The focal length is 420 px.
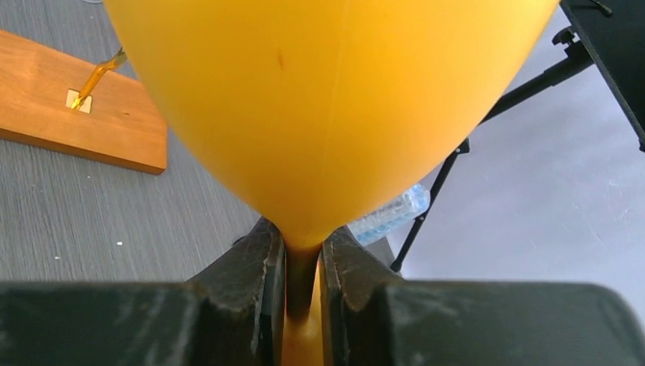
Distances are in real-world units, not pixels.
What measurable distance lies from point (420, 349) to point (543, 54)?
2.497 feet

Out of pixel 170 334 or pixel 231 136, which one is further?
pixel 231 136

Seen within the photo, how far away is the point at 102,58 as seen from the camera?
20.68 inches

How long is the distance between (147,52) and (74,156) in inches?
17.84

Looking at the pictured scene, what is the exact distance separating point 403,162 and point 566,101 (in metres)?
0.70

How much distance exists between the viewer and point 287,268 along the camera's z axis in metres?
0.10

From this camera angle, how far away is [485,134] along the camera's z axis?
732 millimetres

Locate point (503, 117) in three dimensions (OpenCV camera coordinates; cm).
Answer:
(30.8, -11.3, 71.2)

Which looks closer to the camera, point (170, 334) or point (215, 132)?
point (170, 334)

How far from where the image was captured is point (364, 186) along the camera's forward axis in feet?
0.24

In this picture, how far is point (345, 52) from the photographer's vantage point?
0.06 meters

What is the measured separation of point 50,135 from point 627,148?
0.75 meters

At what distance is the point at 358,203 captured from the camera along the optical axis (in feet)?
0.26

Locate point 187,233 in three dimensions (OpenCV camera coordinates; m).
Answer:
(-0.167, 0.062, 0.510)

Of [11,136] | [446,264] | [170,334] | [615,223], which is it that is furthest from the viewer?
[446,264]

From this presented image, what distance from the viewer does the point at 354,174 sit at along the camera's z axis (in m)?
0.07

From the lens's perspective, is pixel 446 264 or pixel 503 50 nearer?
pixel 503 50

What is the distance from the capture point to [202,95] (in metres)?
0.06

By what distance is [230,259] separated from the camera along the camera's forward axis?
0.09 m

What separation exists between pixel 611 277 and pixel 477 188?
0.766ft

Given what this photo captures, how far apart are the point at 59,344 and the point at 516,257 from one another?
30.39 inches

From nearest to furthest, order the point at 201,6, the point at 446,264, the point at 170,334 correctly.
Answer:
the point at 170,334 < the point at 201,6 < the point at 446,264

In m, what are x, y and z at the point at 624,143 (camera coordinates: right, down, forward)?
(0.441, -0.058, 0.613)
